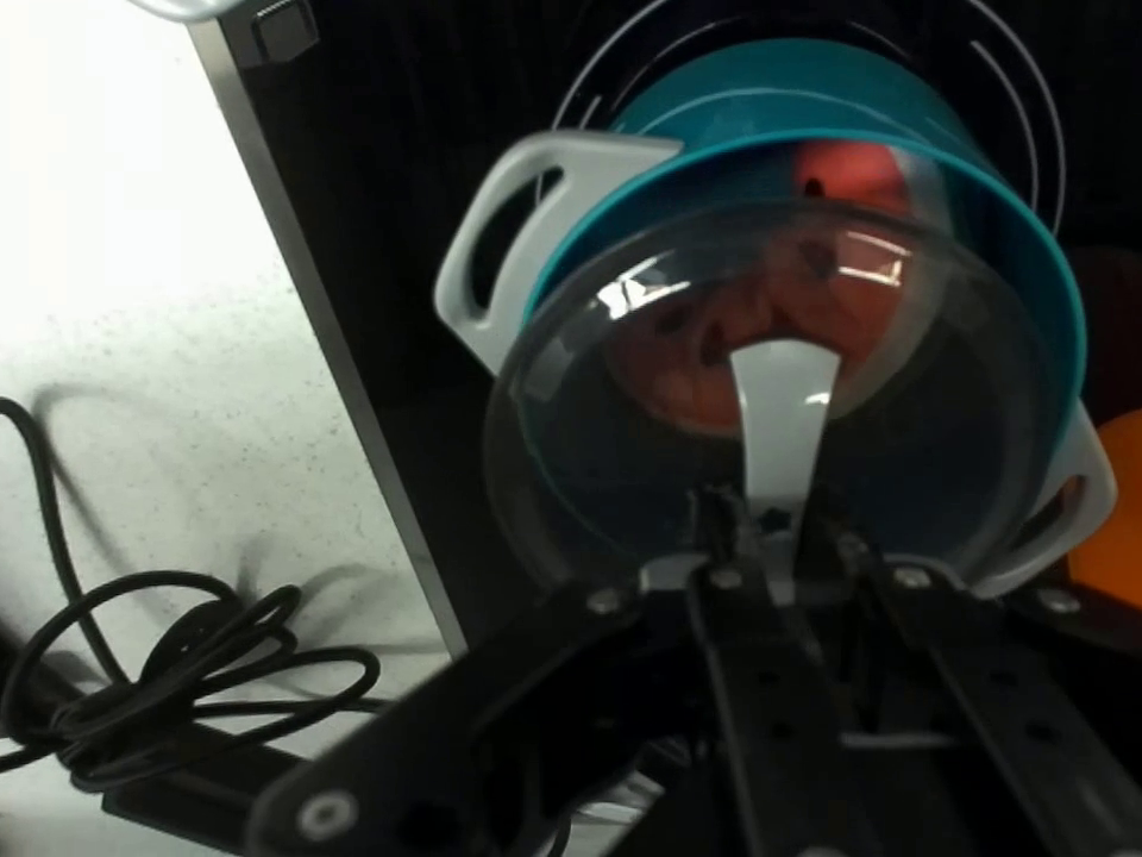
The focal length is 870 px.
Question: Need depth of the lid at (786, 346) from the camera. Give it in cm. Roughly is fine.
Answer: 15cm

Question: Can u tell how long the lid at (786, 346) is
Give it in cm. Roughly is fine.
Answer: 10cm

